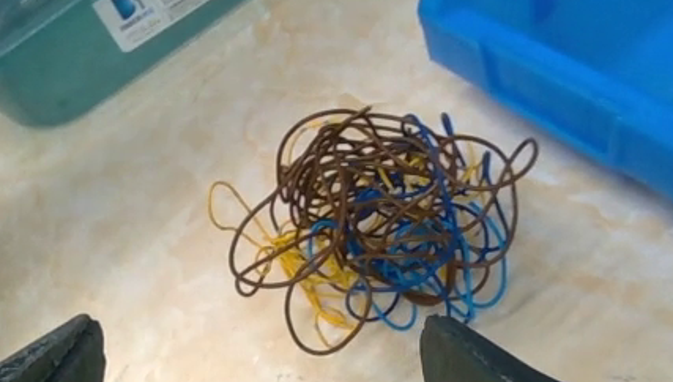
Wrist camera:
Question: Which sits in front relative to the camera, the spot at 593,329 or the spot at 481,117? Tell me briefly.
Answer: Closer: the spot at 593,329

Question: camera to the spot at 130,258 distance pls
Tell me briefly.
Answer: 37.1 centimeters, roughly.

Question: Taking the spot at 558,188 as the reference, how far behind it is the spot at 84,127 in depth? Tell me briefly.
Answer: Looks like 13.8 centimeters.

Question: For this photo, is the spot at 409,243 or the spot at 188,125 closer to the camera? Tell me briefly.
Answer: Looks like the spot at 409,243.

